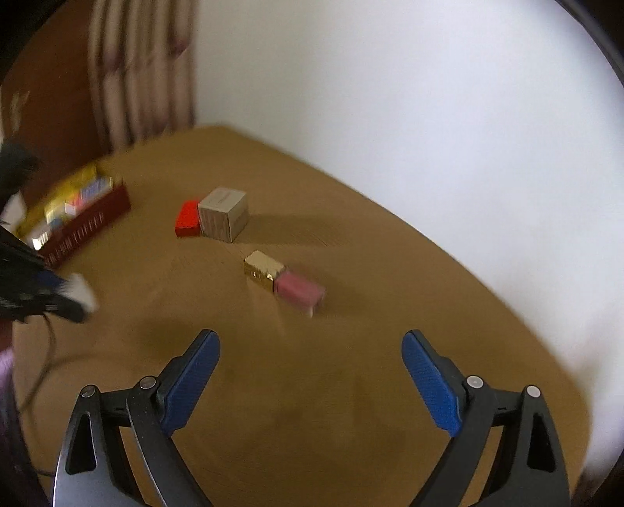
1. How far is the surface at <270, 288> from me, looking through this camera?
22.3 cm.
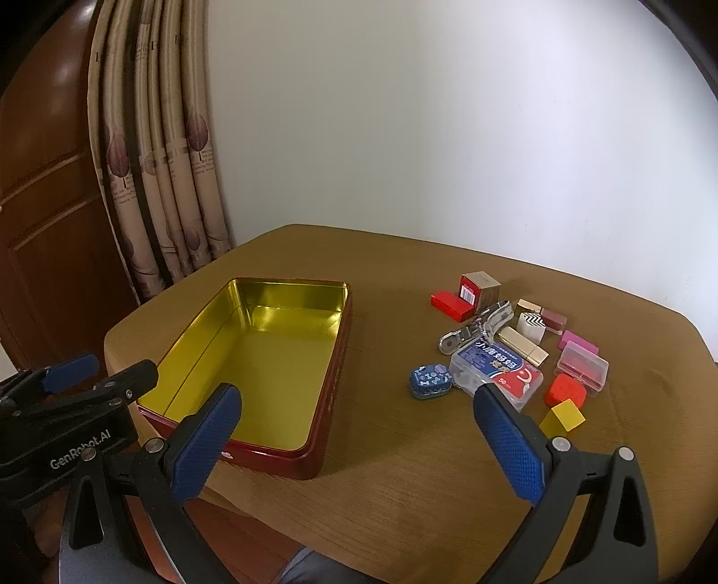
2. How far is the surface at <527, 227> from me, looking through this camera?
50.9 cm.
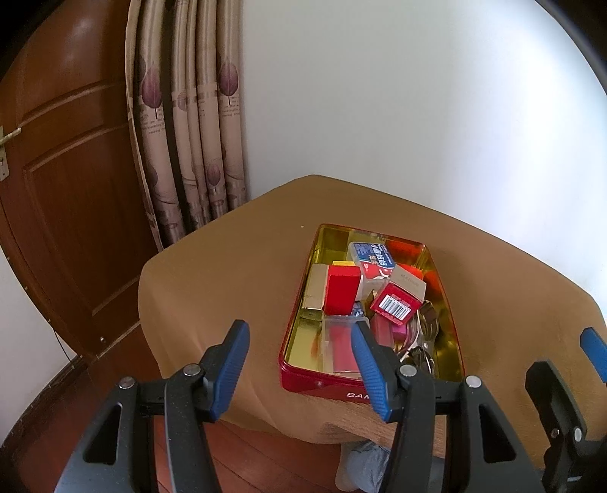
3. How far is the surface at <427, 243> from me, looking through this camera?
43.8 cm.
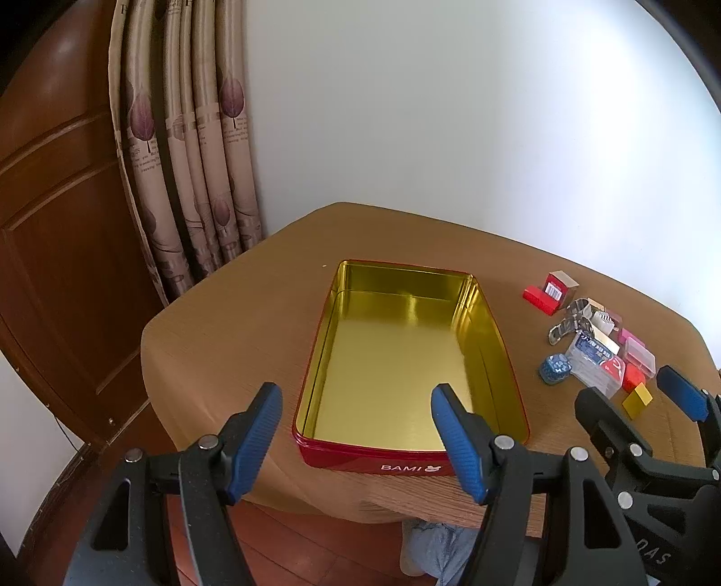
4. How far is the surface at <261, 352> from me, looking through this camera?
31.3 cm.
